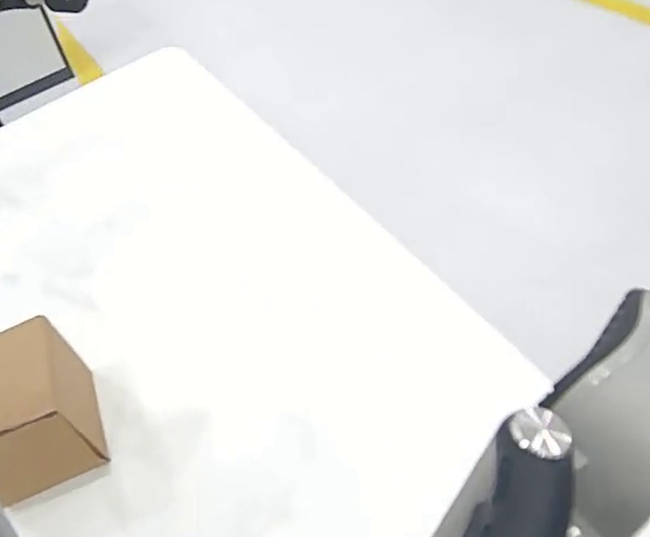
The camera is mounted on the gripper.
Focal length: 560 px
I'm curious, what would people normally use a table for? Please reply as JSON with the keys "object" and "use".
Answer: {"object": "table", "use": "holding things up on a flat surface for working, eating or sorting"}
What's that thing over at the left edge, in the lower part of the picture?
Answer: It's a brown cardboard box.
Which of point (321, 116) and the tabletop at (226, 196) is the camera farther from?
Answer: point (321, 116)
Compute the depth difference, point (144, 14) minus the carton at (43, 388). (Unit: millimeters) A rough figure will do. Spell it out.
Answer: one thousand eight hundred nineteen millimetres
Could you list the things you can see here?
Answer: I can see a cardboard box, a white tabletop, a pale floor with yellow markings, a dark and grey device with a round metal cap at the lower right, and part of a dark-edged grey object at the upper left.
Judging from the image, how far is the tabletop at (226, 196) from the carton at (43, 388) in millimeters? A rough figure will do. Spell it out.
Answer: two hundred sixty-one millimetres
